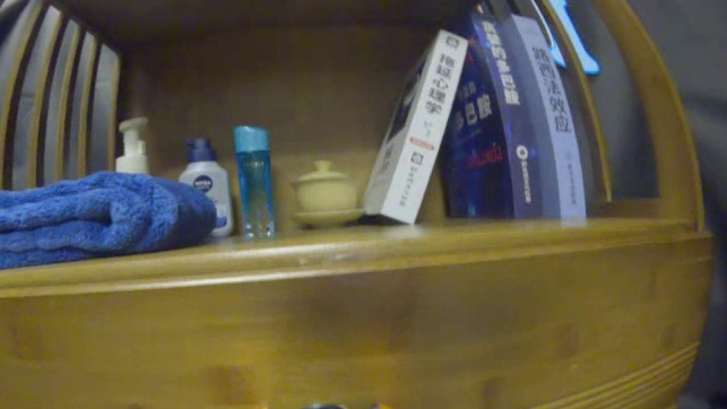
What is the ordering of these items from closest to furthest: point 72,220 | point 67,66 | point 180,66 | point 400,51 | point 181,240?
point 72,220
point 181,240
point 67,66
point 180,66
point 400,51

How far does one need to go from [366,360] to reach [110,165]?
0.478 metres

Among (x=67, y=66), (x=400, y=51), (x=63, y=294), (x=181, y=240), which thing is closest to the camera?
(x=63, y=294)

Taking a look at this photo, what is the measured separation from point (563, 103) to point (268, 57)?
0.418 metres

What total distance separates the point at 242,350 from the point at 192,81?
517mm

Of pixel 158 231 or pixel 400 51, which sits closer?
pixel 158 231

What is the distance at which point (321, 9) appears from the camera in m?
0.493

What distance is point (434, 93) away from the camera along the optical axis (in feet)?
1.188

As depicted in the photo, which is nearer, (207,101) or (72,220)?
(72,220)

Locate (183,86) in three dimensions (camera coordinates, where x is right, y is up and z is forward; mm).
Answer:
(-262, 222, 496)

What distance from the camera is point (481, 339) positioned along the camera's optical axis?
0.456ft

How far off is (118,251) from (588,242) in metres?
0.259

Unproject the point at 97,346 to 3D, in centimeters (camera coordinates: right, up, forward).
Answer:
(-11.0, -6.3, 11.4)

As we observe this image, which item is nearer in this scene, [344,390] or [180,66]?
[344,390]

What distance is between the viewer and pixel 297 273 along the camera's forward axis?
130 millimetres

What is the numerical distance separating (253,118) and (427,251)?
0.444 meters

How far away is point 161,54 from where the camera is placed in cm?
49.2

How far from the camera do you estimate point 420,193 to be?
1.148 ft

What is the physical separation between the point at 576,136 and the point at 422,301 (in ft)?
0.955

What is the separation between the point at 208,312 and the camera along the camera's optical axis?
0.403 ft

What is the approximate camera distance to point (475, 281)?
5.51 inches

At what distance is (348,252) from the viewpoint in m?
0.139

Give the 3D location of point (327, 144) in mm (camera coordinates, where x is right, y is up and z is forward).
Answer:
(-50, 101, 528)
